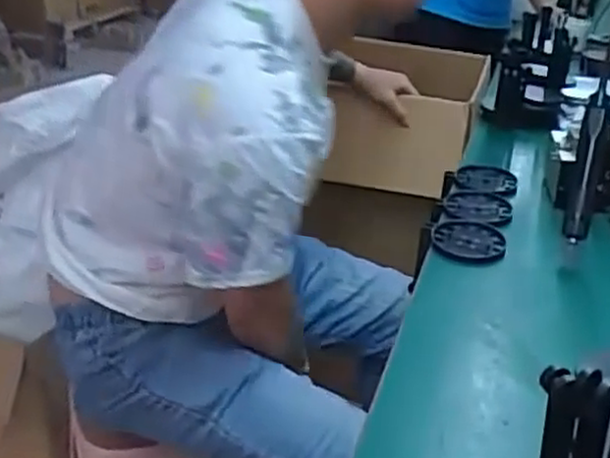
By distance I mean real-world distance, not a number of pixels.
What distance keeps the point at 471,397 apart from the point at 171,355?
0.429m

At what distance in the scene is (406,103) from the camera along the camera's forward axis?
1.327 metres

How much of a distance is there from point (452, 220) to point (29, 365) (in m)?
0.791

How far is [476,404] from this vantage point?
68.5 centimetres

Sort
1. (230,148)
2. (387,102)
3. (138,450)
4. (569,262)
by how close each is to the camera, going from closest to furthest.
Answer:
(230,148), (569,262), (138,450), (387,102)

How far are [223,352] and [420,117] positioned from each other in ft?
1.979

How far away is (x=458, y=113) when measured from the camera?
132.4 centimetres

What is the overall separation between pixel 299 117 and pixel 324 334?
21.15 inches

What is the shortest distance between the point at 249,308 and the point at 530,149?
64.4cm

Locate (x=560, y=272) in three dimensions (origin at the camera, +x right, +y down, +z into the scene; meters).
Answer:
(0.326, 0.056, 0.891)

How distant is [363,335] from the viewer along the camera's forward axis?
1226mm

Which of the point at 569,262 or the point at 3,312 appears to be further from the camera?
the point at 3,312

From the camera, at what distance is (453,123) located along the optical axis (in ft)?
4.348

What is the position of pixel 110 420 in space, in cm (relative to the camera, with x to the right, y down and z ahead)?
(-25.2, 25.4, 103.5)

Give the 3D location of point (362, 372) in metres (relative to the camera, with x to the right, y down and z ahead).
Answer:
(0.101, 0.243, 1.238)

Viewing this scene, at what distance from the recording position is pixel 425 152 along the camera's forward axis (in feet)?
4.394

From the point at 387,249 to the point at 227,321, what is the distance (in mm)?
526

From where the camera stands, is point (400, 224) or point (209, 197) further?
point (400, 224)

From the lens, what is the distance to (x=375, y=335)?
123.3 cm

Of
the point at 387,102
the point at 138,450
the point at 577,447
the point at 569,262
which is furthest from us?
the point at 387,102

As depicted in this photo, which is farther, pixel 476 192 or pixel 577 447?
pixel 476 192

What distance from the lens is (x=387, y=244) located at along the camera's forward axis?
141.0 cm

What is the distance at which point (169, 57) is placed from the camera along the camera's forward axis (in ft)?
2.640
